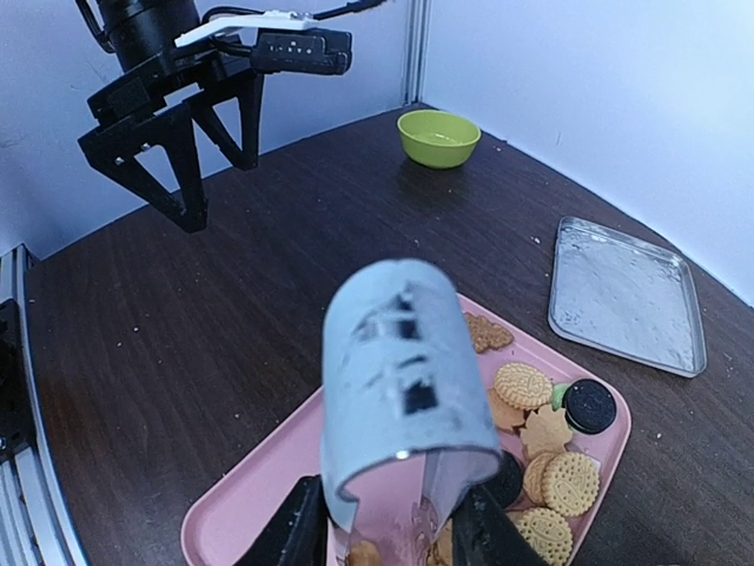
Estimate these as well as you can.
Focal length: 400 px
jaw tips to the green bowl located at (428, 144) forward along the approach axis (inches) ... 17.4
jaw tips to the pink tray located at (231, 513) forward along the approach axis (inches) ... 3.2
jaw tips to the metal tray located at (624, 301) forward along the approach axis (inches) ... 10.7
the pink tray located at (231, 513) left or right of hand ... left
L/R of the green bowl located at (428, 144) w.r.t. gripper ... right
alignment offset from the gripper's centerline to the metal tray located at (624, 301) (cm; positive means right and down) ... [25.7, 8.4]
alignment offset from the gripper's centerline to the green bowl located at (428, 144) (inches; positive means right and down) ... [2.1, -2.0]
